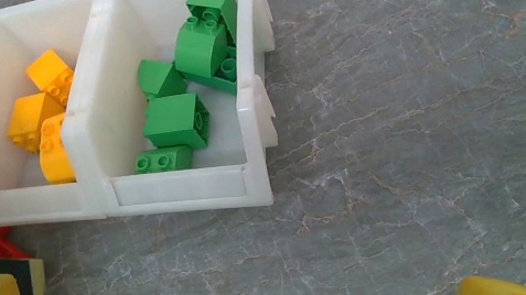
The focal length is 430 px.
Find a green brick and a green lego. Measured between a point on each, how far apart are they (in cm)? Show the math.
Green brick: at (159, 78), depth ~ 33.8 cm
Green lego: at (179, 117), depth ~ 31.2 cm
Offset in the image plane ~ 3.7 cm
Depth offset = 33.8 - 31.2 = 2.6 cm
Total distance = sqrt(offset in the image plane**2 + depth offset**2) = sqrt(3.7**2 + 2.6**2) = 4.5 cm
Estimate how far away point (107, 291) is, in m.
0.31
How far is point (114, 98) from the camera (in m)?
0.31
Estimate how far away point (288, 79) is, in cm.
34.5
